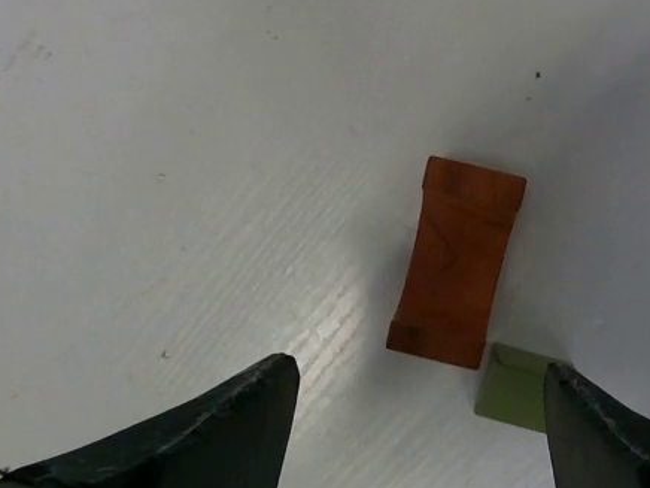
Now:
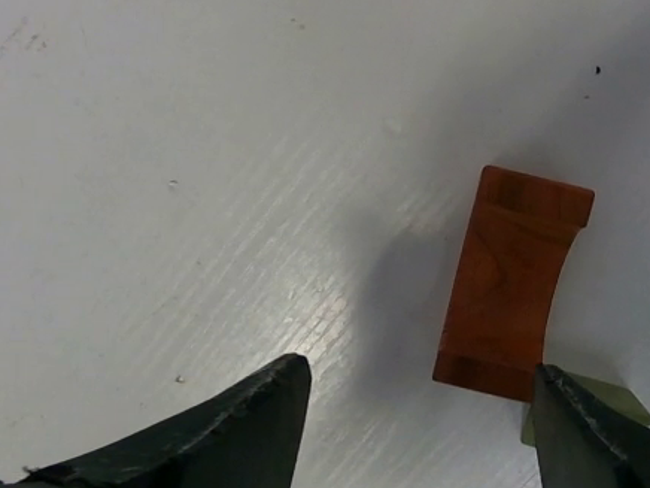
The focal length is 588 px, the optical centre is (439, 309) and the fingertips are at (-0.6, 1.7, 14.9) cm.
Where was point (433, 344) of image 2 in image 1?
[389, 318]
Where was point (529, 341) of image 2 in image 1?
[477, 315]
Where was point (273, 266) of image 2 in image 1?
[250, 251]
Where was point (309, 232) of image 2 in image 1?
[282, 220]
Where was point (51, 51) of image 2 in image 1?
[55, 59]
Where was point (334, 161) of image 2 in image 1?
[304, 158]
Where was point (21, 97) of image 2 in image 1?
[28, 100]
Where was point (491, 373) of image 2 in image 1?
[439, 343]
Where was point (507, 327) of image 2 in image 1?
[456, 303]
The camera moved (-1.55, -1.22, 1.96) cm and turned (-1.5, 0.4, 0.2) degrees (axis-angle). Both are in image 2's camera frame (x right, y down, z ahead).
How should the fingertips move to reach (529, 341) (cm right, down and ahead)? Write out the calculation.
Match in image 1: (477, 315)
Lens distortion: small
Corrected for the turn = (477, 315) rotated by (1.5, -0.4, -0.2) degrees = (473, 299)
Parallax in x = 473 - 529 = -56 px
Pixels from centre = 473 - 439 = 34 px
Depth = (focal length × move right - pixels from centre × move ahead) / parallax = (588 × (-1.55) - 34 × 1.96) / (-56) = (-911.4 - 66.64) / (-56) = -978.04 / (-56) = 17.5 cm
Right of the camera = (x - centre x) × depth / focal length = (529 - 439) × 17.5 / 588 = 2.7 cm
Down from the camera = (y - centre y) × depth / focal length = (341 - 309) × 17.5 / 588 = 1.0 cm
From the fingertips = (right, down, depth) - fingertips = (2.7, 1.0, 17.5) - (-0.6, 1.7, 14.9) = (3.3, -0.7, 2.6) cm
Between the fingers? no
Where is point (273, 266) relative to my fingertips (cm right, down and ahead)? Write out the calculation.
Match in image 1: (250, 251)
Lens distortion: small
Corrected for the turn = (250, 251) rotated by (1.5, -0.4, -0.2) degrees = (245, 236)
Parallax in y = 236 - 266 = -30 px
Pixels from centre = 236 - 309 = -73 px
Depth = (focal length × move down - pixels from centre × move ahead) / parallax = (588 × (-1.22) - (-73) × 1.96) / (-30) = (-717.36 - (-143.08)) / (-30) = -574.28 / (-30) = 19.1 cm
Right of the camera = (x - centre x) × depth / focal length = (273 - 439) × 19.1 / 588 = -5.4 cm
Down from the camera = (y - centre y) × depth / focal length = (266 - 309) × 19.1 / 588 = -1.4 cm
From the fingertips = (right, down, depth) - fingertips = (-5.4, -1.4, 19.1) - (-0.6, 1.7, 14.9) = (-4.8, -3.1, 4.2) cm
Between the fingers? no
